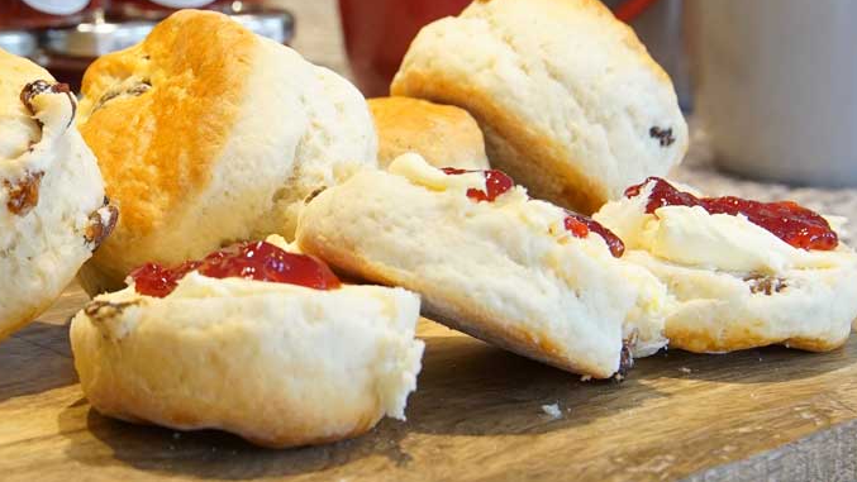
What is the maximum extent of the scone seen at [491, 262]?
(A) 4.9 centimeters
(B) 7.5 centimeters
Answer:
B
